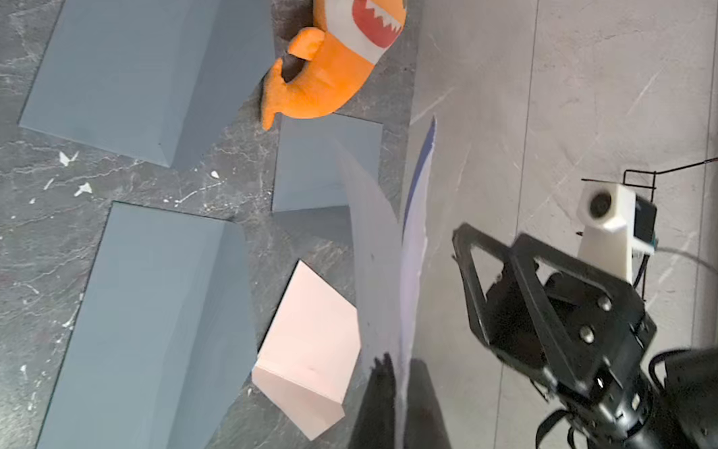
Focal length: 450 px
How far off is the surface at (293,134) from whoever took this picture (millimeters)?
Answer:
I'd estimate 505 mm.
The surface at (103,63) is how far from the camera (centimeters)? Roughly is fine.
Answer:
About 33 cm.
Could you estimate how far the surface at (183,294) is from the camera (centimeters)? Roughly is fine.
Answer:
It's 43 cm away.
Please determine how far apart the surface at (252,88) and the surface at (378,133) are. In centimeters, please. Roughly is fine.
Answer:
Looks like 26 cm.
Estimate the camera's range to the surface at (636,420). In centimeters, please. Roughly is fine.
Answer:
Roughly 29 cm from the viewpoint.
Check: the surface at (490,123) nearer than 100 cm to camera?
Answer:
yes
